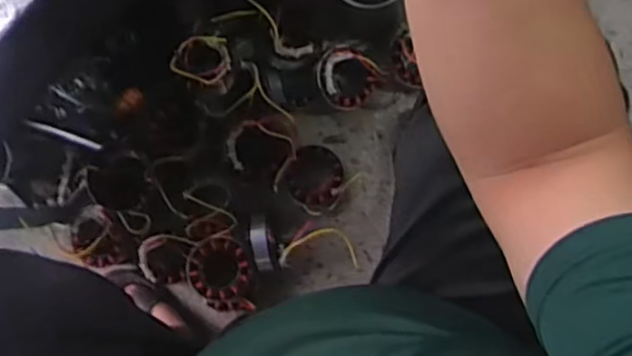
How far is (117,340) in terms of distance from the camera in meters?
0.616

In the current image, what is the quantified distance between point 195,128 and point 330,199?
21.6 centimetres

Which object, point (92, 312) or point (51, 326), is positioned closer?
point (51, 326)

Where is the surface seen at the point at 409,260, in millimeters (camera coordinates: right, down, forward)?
(77, 68, 555)

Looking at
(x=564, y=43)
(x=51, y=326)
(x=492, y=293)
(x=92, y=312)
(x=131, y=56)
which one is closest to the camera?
(x=564, y=43)

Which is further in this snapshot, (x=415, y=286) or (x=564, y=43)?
(x=415, y=286)

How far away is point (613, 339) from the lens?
1.079ft

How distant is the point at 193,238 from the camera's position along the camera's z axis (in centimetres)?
97.1

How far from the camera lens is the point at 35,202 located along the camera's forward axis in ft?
3.342

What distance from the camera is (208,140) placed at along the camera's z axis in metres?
0.932

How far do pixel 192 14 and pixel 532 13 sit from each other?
59.7cm

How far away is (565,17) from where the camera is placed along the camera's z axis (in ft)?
1.200

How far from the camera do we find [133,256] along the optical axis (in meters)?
0.944

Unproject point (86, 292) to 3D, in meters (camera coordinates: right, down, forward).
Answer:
(-0.226, 0.113, 0.665)

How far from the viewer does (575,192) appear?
377 mm

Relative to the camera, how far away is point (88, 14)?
0.865 metres

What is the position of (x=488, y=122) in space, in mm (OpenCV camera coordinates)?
(100, -32, 393)

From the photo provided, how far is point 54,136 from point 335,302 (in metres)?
0.616

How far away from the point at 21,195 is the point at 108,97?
0.689ft

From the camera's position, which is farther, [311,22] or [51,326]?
[311,22]

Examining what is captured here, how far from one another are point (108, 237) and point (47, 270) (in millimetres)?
293

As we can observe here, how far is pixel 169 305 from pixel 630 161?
76.1 cm

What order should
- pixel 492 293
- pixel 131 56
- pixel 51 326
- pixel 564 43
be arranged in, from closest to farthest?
pixel 564 43 < pixel 492 293 < pixel 51 326 < pixel 131 56
